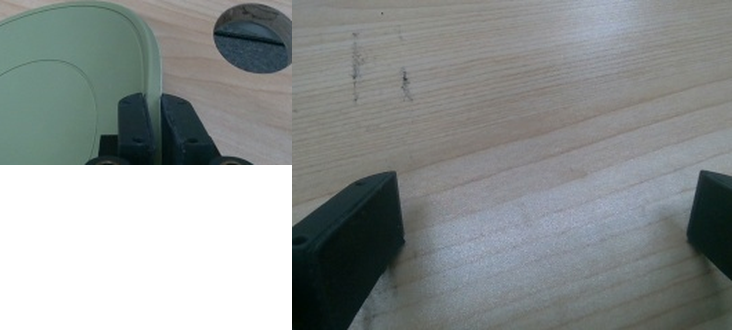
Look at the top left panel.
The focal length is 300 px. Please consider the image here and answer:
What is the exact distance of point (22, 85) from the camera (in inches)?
5.97

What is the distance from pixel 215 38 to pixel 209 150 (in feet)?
0.419

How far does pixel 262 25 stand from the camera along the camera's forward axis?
20.6cm

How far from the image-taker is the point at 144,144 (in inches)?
2.97

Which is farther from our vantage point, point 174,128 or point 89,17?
point 89,17

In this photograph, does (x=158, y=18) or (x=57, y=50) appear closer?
(x=57, y=50)

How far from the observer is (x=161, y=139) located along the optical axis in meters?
0.093

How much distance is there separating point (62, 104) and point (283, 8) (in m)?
0.146

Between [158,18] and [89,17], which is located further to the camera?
[158,18]

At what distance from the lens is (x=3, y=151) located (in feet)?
0.434

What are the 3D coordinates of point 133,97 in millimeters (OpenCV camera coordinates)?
(-5, 5, 107)

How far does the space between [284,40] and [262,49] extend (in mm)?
15

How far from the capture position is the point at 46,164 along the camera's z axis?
123 millimetres

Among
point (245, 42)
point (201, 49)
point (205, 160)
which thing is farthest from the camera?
point (245, 42)

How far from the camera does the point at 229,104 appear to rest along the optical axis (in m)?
0.165

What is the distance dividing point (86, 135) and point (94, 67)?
36 mm

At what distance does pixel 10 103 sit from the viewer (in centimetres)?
14.7

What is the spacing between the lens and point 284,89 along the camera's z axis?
6.66 inches

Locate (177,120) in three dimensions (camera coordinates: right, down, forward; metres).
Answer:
(0.009, 0.011, 0.088)

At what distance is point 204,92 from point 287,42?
0.229 feet

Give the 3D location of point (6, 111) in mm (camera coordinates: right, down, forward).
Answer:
(-70, 14, 145)

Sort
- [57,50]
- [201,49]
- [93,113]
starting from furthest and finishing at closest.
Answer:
[201,49]
[57,50]
[93,113]

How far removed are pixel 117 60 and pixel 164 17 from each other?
0.060 metres
